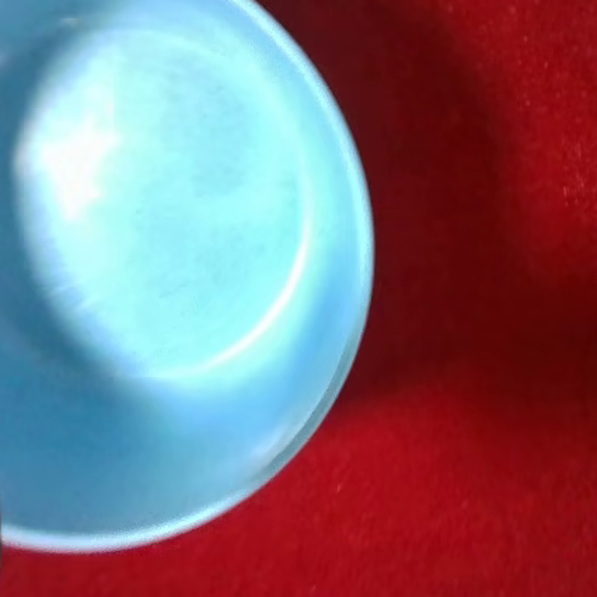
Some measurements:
On which side, left or right, of the fingers is the bowl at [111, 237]?
Answer: left
How far should I advance the hand so its fingertips are level with the bowl?
Answer: 4.1 inches
